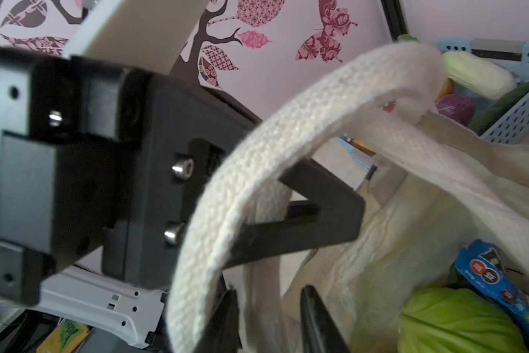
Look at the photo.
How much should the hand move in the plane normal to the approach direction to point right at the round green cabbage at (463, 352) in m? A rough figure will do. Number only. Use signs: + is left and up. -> [-0.16, -0.14]
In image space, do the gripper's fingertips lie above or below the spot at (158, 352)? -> above
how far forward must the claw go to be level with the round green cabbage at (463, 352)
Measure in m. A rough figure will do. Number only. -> 0.05
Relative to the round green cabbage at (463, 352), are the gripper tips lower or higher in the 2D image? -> higher
